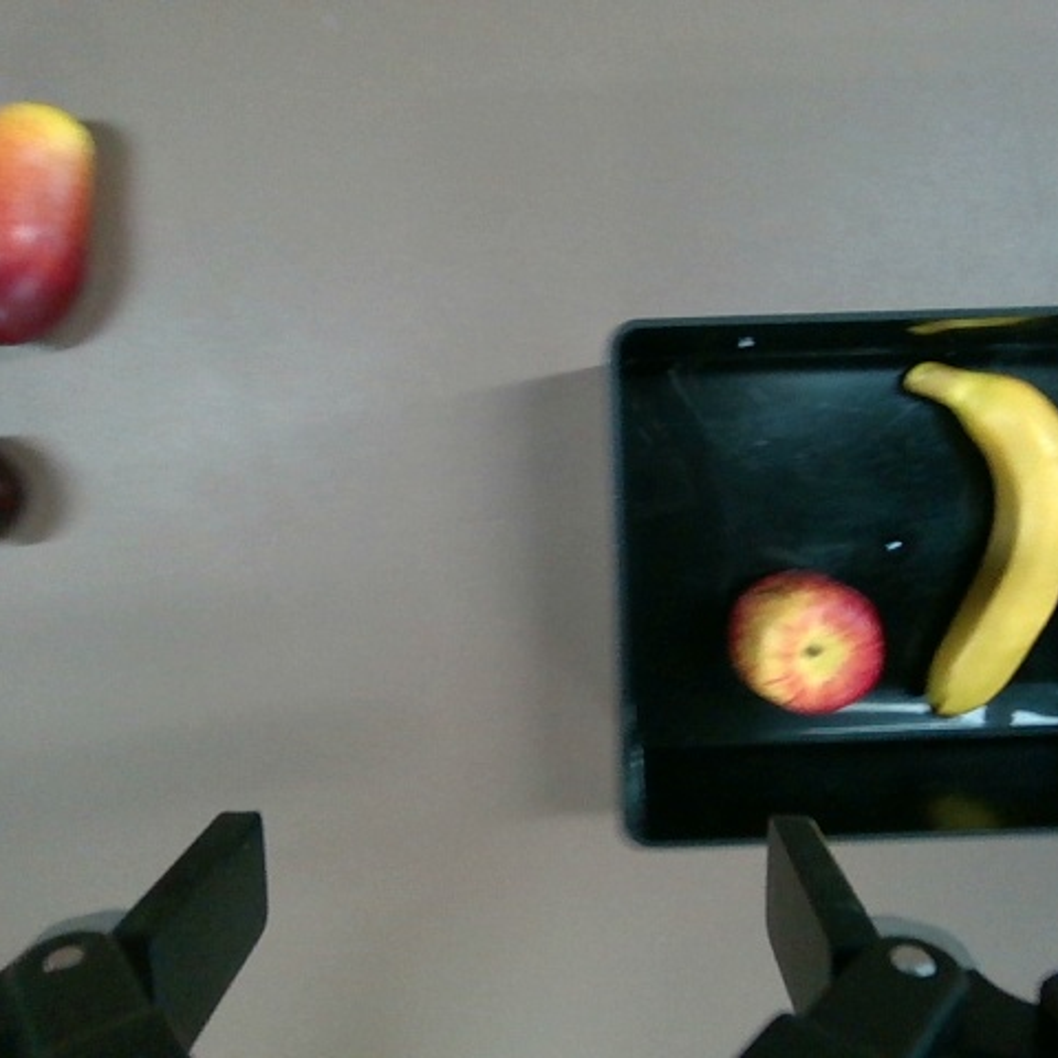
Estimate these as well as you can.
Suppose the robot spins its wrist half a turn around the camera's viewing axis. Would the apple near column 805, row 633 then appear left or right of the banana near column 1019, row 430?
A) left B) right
B
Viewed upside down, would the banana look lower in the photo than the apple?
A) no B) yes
B
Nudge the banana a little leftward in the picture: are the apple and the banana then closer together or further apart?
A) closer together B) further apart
A
